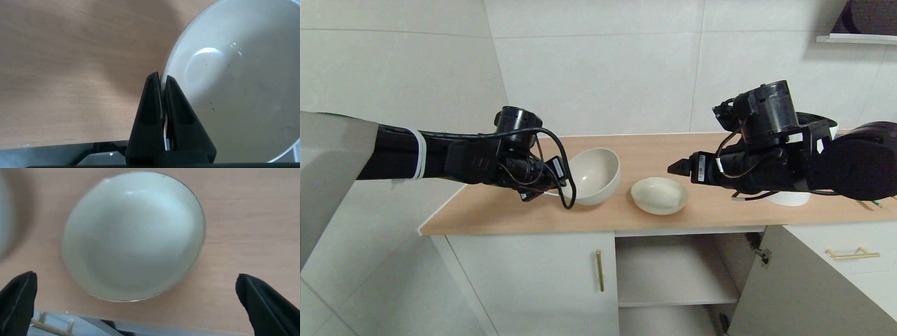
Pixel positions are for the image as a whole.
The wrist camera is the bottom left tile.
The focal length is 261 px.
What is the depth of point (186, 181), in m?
0.296
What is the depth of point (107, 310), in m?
0.263
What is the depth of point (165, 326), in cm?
23.9
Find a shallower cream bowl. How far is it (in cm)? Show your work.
Location: (133, 235)
Endpoints: (85, 290), (180, 182)
Apparent span = √((180 - 85)² + (290 - 182)²) = 144 px
True span ≈ 15.4 cm
Depth = focal length × true span / apparent span = 261 × 15.4 / 144 = 27.9 cm
